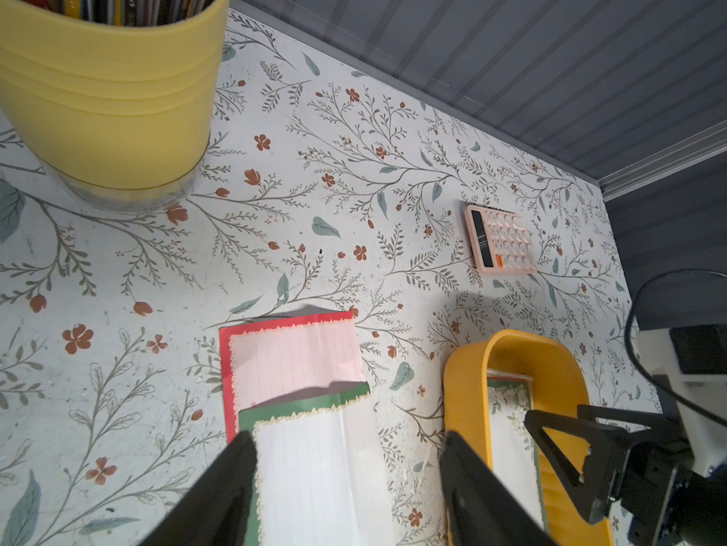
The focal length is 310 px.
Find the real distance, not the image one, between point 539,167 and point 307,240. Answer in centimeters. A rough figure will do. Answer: 48 centimeters
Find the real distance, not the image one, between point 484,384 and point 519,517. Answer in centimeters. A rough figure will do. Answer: 22 centimeters
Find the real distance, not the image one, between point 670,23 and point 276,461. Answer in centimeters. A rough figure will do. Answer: 65 centimeters
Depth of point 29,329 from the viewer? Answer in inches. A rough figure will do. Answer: 7 inches
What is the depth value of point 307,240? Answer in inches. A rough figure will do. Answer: 12 inches
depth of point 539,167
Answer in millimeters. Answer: 565 millimeters
